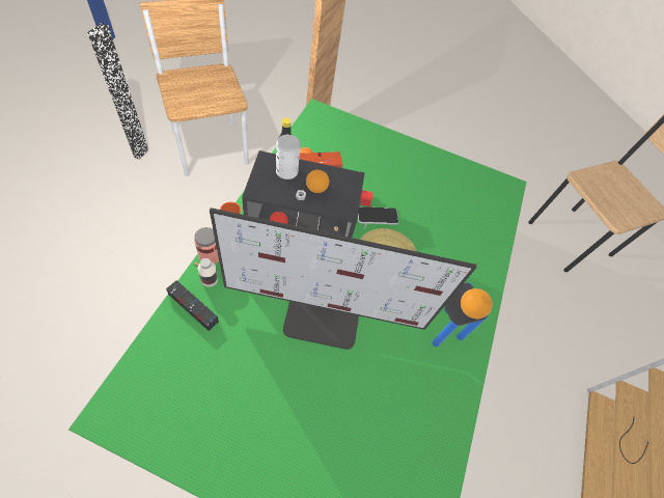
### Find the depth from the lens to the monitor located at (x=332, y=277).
roughly 107 centimeters

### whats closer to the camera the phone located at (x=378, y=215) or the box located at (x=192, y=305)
the box

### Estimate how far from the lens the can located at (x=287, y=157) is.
roughly 117 centimeters

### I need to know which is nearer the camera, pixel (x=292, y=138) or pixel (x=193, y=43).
pixel (x=292, y=138)

